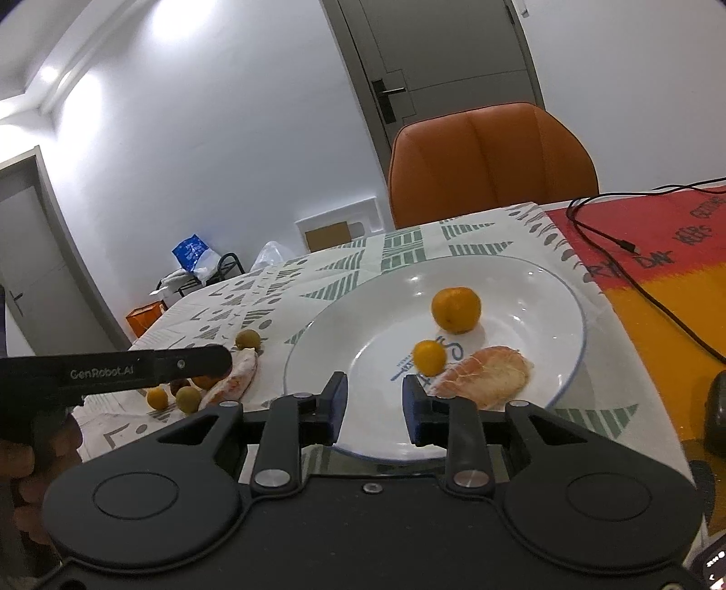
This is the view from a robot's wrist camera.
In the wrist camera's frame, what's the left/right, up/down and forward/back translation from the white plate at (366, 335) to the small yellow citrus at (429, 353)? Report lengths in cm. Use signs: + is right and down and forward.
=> (4.3, 0.6, -6.5)
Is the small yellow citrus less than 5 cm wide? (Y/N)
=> Y
